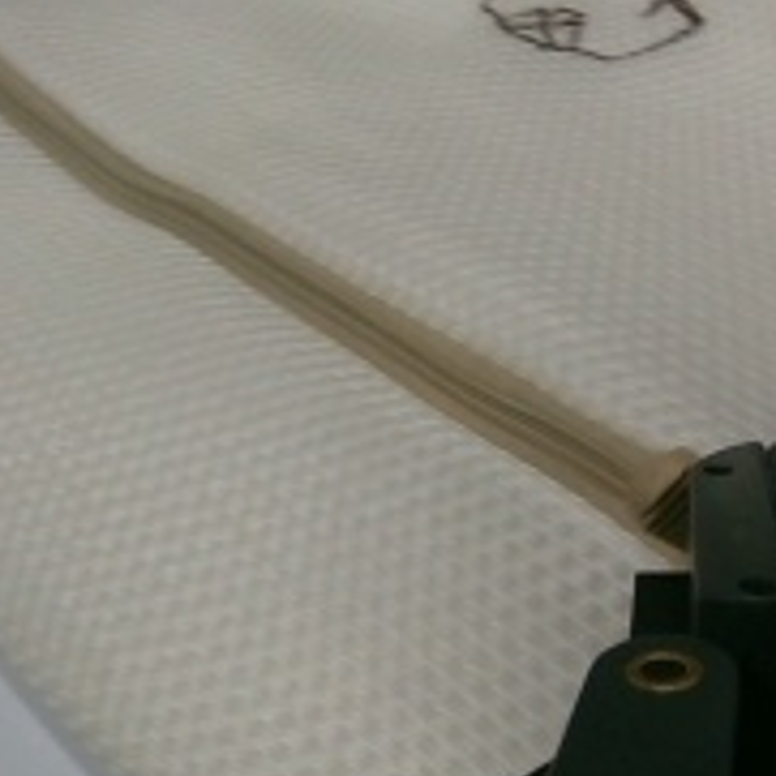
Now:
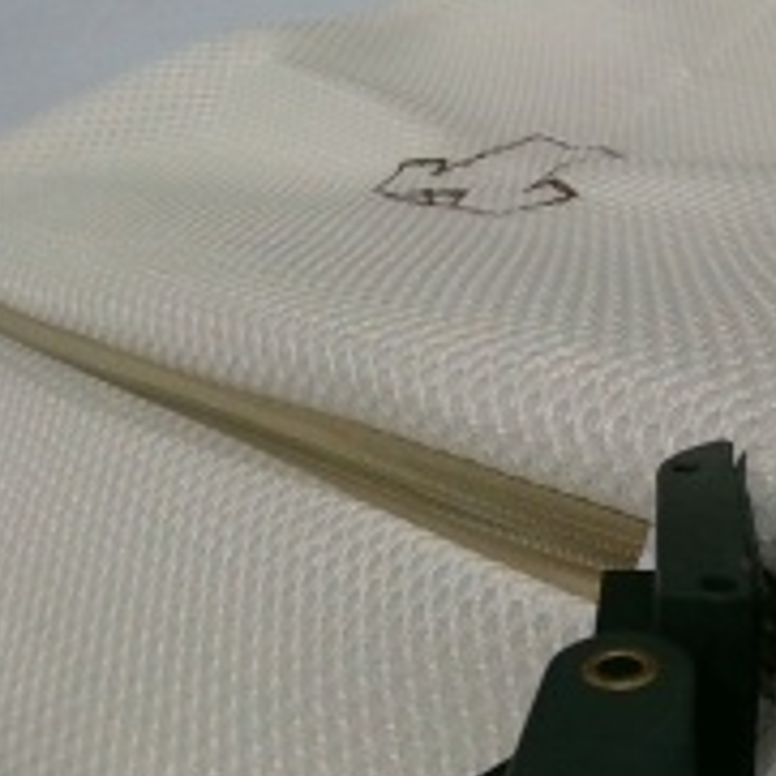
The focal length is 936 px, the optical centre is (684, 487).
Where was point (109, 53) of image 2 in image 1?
out of view
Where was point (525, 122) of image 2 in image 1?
out of view
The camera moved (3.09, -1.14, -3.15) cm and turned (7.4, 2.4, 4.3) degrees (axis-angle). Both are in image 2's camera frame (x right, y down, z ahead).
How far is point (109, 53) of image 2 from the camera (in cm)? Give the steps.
Match in image 1: out of view, so can't triangulate
Estimated depth: about 38.1 cm
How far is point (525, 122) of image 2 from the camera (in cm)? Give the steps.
Match in image 1: out of view, so can't triangulate
Estimated depth: about 29.8 cm
